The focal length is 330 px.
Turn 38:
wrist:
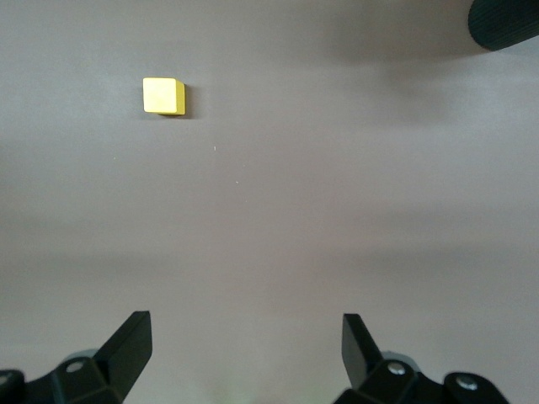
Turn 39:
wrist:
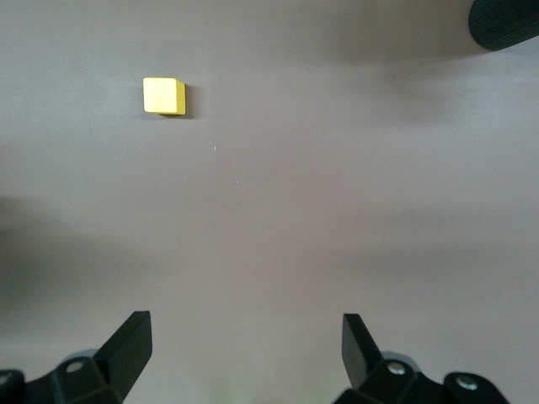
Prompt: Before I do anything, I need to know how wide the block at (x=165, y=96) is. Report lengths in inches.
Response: 2.5 inches

